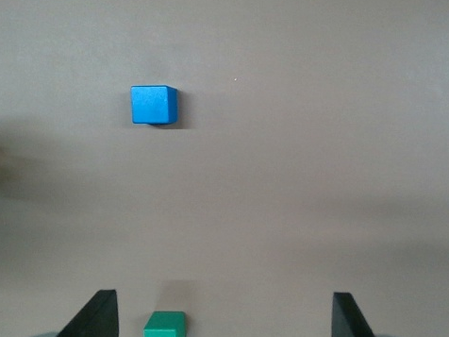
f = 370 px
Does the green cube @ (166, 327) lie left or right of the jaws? left
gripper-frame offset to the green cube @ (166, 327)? 4.5 inches to the left, then 8.5 inches down, then 13.8 inches forward
